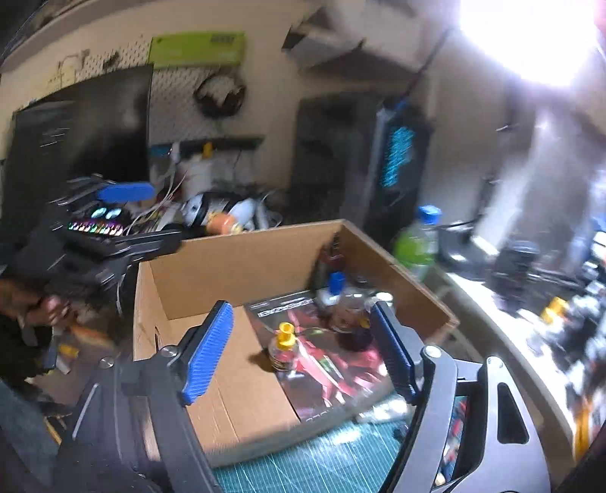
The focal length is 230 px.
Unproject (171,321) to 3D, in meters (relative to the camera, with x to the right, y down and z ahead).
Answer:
(-0.229, 0.136, 0.352)

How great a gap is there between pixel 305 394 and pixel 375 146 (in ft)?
1.455

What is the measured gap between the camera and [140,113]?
1.565 ft

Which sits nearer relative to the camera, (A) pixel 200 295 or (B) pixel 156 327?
(B) pixel 156 327

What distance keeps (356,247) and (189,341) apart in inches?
13.54

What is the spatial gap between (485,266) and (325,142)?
0.476 meters

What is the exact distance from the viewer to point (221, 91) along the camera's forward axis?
27.63 inches

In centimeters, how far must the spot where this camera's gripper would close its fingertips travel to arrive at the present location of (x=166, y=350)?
7.7

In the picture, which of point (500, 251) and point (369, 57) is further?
point (369, 57)

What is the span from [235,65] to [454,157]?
795 mm

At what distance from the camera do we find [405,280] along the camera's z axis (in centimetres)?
30.9

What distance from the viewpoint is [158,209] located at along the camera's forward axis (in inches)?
26.89

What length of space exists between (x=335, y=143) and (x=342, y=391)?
1.695 feet

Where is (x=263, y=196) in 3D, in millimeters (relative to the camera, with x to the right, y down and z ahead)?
(-152, -196, 934)

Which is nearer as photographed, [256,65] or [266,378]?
[266,378]

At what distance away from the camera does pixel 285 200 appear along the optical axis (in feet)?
3.208

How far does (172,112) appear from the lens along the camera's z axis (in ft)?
2.258

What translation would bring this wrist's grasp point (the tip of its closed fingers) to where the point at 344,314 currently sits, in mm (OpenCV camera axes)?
(70, 77, 238)

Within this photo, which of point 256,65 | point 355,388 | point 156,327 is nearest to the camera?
point 156,327

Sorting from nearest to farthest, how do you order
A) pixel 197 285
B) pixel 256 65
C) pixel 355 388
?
pixel 355 388 < pixel 197 285 < pixel 256 65

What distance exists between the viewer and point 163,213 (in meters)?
0.692

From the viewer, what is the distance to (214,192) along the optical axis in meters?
0.755

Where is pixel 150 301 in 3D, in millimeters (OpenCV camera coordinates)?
(-199, 75, 256)

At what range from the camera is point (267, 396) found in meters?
0.279

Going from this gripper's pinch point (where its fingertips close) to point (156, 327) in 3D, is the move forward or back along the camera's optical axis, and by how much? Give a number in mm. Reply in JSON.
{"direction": "forward", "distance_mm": 124}

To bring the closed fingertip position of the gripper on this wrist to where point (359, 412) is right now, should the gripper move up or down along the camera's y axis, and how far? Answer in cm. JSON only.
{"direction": "down", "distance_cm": 17.8}

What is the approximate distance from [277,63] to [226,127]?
1.066 feet
